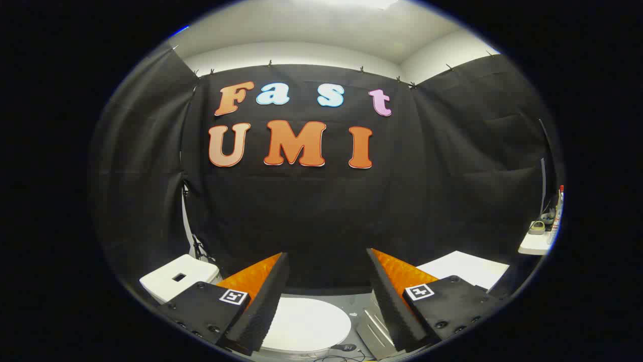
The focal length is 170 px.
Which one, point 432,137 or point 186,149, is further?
point 432,137

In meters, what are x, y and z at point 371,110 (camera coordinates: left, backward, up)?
(-0.366, -1.106, 0.608)

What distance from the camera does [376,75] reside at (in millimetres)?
1143

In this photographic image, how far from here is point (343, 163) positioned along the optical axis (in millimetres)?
1060

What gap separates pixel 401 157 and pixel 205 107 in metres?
1.604

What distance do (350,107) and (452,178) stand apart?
99.6 cm

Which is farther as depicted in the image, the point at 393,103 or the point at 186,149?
the point at 393,103

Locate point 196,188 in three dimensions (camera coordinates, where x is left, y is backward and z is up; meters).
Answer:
(0.950, -0.999, -0.055)

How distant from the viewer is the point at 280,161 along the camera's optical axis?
100.9cm

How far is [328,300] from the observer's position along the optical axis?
102.6cm

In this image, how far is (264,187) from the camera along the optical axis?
39.92 inches

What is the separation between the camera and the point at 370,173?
3.554 feet

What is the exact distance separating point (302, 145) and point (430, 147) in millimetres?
1007

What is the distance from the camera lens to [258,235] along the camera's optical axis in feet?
3.419

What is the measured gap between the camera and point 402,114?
1.148 m

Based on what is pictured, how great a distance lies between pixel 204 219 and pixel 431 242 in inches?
75.62
